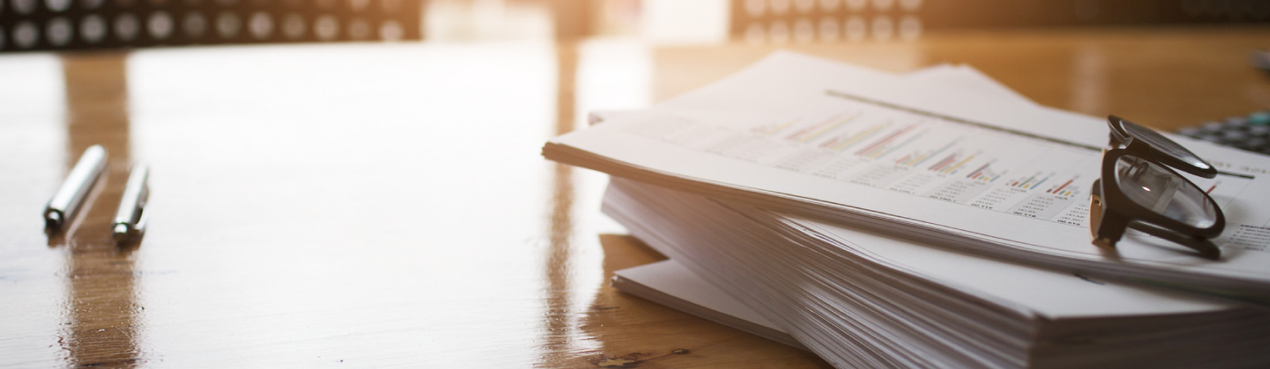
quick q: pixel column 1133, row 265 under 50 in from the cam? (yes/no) yes
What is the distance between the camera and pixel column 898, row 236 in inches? 22.7 in
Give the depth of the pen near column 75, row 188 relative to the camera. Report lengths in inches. 33.3 in
